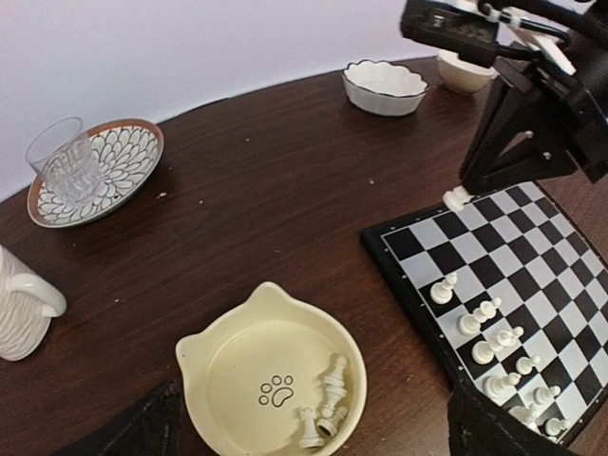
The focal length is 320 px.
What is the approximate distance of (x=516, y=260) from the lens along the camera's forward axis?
0.945 feet

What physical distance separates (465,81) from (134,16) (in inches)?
22.11

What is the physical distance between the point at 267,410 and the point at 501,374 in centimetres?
19.2

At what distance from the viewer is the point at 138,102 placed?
1.410ft

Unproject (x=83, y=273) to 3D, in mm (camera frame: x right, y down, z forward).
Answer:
(-250, 39, 285)

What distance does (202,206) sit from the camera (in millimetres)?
344

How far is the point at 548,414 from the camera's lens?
0.193m

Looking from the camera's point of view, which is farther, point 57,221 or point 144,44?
point 144,44

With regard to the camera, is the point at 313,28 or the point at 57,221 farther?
the point at 313,28

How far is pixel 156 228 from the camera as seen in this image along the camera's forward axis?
12.75 inches

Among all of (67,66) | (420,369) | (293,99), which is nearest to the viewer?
(420,369)

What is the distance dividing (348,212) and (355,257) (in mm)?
59

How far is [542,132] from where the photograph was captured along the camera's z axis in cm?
14.2

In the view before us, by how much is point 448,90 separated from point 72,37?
651mm

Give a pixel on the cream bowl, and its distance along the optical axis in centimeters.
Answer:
(238,352), 23.8 centimeters

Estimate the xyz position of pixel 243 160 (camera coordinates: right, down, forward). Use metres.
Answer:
(-0.089, -0.098, 0.393)

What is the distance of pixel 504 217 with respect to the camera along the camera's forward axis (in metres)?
0.325

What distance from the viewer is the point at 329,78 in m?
0.545
